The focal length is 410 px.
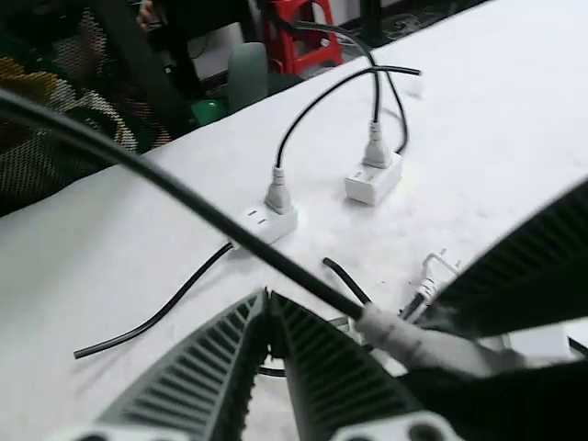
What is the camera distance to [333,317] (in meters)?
0.27

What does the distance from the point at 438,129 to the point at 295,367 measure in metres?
0.33

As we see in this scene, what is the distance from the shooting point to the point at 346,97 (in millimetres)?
458

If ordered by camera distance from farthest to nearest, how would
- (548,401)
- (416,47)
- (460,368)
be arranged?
(416,47) → (460,368) → (548,401)

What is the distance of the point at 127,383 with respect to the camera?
0.27 meters

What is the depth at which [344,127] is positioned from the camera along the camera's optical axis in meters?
0.42

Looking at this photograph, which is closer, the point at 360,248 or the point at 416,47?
the point at 360,248

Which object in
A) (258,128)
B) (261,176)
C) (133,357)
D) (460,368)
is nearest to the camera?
(460,368)

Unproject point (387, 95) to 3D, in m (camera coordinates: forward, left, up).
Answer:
(0.442, -0.097, 0.133)

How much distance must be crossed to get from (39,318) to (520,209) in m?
0.37

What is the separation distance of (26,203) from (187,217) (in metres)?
0.21

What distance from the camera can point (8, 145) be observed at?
41.3 cm

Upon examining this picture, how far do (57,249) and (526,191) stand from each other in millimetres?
397

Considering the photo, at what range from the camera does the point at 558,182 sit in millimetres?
303

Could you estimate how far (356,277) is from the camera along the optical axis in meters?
0.28

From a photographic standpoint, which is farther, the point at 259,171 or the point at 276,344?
the point at 259,171

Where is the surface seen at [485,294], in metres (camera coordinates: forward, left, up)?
(0.106, -0.048, -0.019)

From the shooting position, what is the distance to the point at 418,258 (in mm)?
283

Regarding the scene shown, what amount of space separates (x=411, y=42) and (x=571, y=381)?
0.52 meters

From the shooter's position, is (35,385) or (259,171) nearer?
(35,385)

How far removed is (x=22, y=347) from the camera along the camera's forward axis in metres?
0.31

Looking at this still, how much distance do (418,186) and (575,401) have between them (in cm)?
27.2

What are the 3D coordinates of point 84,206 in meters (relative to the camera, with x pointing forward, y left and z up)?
(0.422, 0.214, 0.014)
